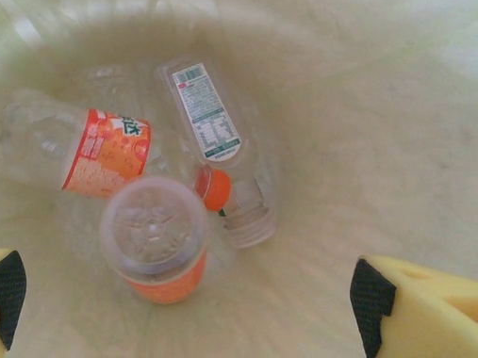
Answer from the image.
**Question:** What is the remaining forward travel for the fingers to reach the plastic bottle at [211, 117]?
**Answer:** 0.195 metres.

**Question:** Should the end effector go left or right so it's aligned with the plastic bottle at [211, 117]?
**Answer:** Right.

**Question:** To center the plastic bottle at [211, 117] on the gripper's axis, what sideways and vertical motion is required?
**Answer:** Right 0.018 metres and down 0.042 metres.

